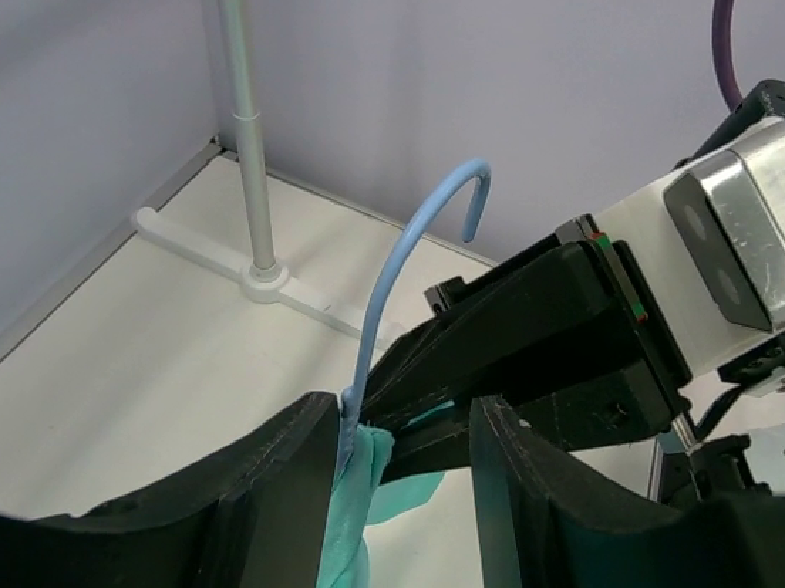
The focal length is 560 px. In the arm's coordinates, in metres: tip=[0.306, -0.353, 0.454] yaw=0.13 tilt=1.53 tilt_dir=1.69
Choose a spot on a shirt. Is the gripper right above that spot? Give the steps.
Shirt: pixel (346, 561)
Going straight down, the gripper lands at: (384, 461)
Offset right in the image ≈ -0.008 m
Offset up in the image ≈ -0.025 m
Image right, in the arm's axes = (cos(yaw), sin(yaw)) = (cos(0.13), sin(0.13)) = (0.992, 0.130)
Image up, in the arm's axes = (-sin(yaw), cos(yaw)) = (-0.130, 0.992)
Move = offset right × image right + offset up × image up = -0.008 × (0.992, 0.130) + (-0.025) × (-0.130, 0.992) = (-0.005, -0.026) m
New position = tip + move = (0.306, -0.353) + (-0.005, -0.026) = (0.301, -0.379) m
Distance to move = √((-0.005)² + (-0.026)²) = 0.026 m
Lined up (within 0.02 m)? 0.026 ≥ 0.02, so no
